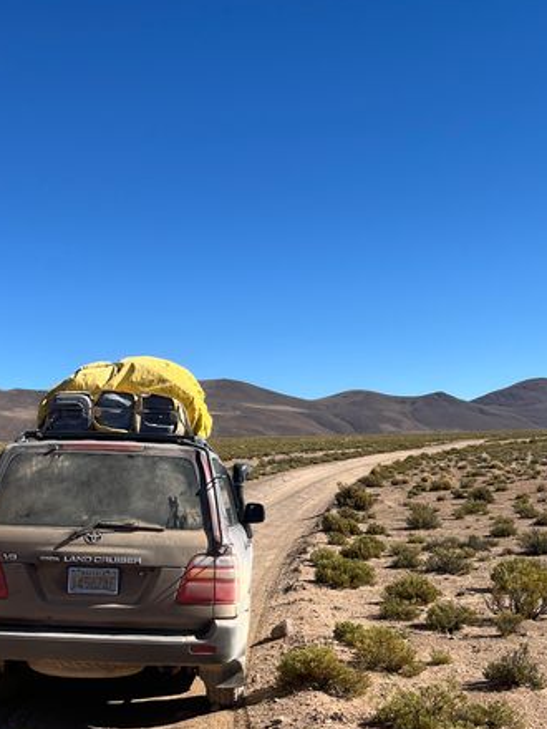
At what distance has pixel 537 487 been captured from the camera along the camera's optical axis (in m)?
33.0

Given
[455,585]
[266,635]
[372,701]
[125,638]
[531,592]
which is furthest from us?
[455,585]

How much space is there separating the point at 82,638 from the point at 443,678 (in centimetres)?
437

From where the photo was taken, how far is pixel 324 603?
473 inches

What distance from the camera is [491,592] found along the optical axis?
13406 mm

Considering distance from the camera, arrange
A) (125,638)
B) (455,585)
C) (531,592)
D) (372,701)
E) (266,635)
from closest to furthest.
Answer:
(125,638) → (372,701) → (266,635) → (531,592) → (455,585)

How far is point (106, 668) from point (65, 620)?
456 millimetres

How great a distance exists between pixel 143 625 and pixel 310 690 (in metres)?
2.24

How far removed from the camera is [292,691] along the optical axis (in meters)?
7.44

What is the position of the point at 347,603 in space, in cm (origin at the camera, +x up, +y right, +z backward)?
(-345, 106, -1233)

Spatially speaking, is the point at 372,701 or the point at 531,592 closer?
the point at 372,701

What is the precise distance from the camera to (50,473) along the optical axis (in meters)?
6.52

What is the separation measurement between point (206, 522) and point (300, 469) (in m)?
43.1

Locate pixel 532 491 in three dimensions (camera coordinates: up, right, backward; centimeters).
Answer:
(-467, 934, -3190)

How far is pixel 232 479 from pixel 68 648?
3.02 m

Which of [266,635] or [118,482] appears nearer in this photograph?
[118,482]

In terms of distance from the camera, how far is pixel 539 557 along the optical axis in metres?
17.1

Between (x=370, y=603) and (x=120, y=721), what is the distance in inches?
255

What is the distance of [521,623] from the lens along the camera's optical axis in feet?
36.6

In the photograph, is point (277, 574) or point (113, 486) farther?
point (277, 574)

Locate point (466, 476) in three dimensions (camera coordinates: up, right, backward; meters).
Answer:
(-5.12, 8.62, -39.51)

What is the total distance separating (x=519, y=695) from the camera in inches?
320

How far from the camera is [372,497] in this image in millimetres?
27728
